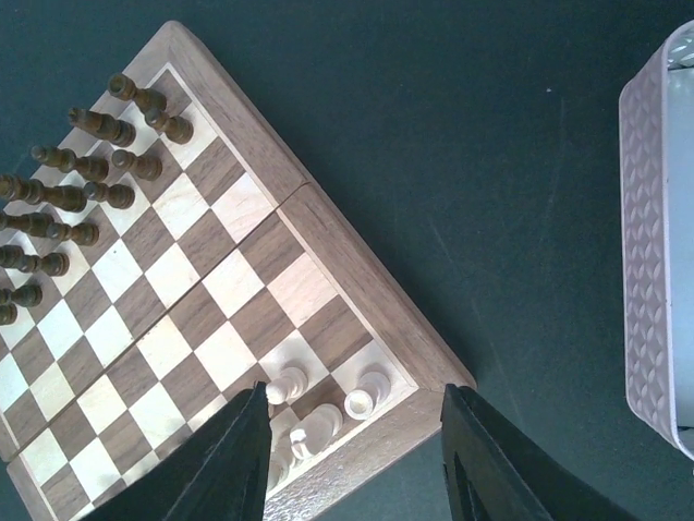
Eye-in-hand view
- the point at (453, 145) distance to camera: 236mm
- the point at (525, 27) camera range: 227mm
- the point at (559, 120) range from camera: 221mm
- additional distance the point at (307, 34) beyond the point at (568, 206): 44mm
- depth reading for the point at (414, 61): 243mm
- Euclidean distance the point at (316, 270) to the point at (568, 206): 135mm
- estimated depth of the point at (316, 270): 229mm
